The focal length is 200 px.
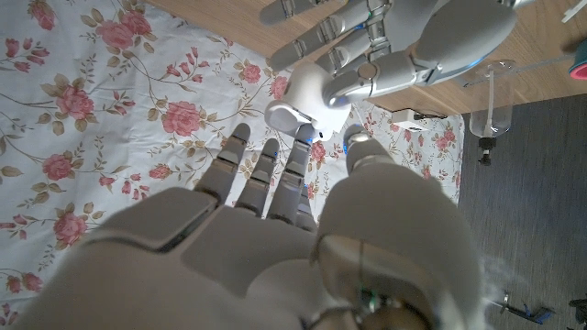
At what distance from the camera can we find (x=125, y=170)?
45.7 centimetres

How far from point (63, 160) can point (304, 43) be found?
1.811 feet

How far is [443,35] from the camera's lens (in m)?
0.132

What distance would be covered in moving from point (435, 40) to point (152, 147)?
550 mm

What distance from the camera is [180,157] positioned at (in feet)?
1.656

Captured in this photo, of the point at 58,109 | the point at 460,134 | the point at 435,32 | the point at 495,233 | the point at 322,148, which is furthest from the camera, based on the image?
the point at 495,233

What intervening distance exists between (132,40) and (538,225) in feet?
7.178

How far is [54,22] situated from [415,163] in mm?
1121

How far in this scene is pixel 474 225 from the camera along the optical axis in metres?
1.505

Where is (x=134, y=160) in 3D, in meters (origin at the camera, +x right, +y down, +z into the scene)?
(-0.370, -0.023, 0.463)

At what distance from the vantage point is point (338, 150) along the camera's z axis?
2.298 ft

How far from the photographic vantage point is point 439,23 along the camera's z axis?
0.436 ft

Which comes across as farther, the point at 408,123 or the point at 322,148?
the point at 408,123

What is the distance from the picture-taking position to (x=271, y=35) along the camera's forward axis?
1.562 feet

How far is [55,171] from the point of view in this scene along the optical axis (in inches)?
16.47

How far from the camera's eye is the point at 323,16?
0.397 metres

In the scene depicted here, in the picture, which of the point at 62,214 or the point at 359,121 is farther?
the point at 359,121

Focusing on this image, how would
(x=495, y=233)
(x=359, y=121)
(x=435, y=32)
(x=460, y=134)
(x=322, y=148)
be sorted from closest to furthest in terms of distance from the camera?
(x=435, y=32), (x=322, y=148), (x=359, y=121), (x=460, y=134), (x=495, y=233)

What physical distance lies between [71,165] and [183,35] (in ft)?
1.174

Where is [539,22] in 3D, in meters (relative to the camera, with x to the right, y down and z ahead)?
(0.407, -0.232, 0.342)

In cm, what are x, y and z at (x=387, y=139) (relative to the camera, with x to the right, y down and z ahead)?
(35.7, -11.8, 80.6)

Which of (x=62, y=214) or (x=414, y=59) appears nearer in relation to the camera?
(x=414, y=59)

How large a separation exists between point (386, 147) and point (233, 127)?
58.4cm
